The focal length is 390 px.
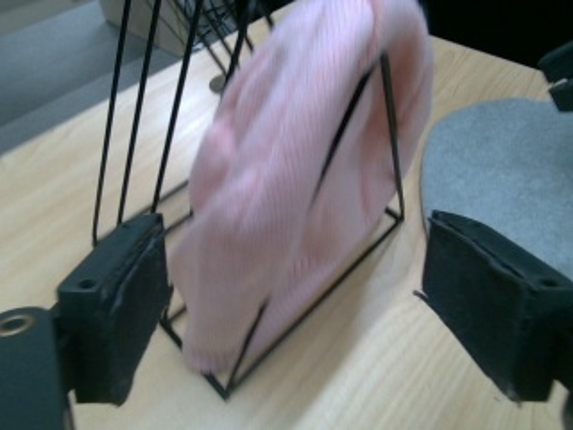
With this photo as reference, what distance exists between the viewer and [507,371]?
7.4 cm

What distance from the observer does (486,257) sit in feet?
0.256

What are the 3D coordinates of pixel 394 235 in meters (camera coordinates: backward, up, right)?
(-0.310, -0.016, 0.083)

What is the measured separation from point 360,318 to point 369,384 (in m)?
0.043

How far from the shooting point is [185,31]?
1.520 metres

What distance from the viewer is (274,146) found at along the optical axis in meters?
0.119

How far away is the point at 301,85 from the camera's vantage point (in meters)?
0.117

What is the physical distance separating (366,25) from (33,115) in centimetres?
154.5

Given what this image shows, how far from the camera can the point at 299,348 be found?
25.0 centimetres

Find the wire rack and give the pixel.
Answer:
(136, 117)

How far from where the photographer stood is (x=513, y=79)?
0.457 m

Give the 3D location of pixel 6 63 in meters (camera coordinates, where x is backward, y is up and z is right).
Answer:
(-1.528, 0.634, -1.173)

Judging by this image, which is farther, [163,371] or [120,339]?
[163,371]

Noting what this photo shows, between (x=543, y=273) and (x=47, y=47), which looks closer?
(x=543, y=273)

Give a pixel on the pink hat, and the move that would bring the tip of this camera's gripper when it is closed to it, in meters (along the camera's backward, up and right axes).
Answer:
(298, 180), offset (-0.007, 0.018, 0.003)

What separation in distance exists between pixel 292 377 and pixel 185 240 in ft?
0.436

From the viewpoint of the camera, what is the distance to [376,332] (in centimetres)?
25.9

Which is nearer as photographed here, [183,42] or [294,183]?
[294,183]

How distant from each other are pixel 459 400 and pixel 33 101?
1631 millimetres
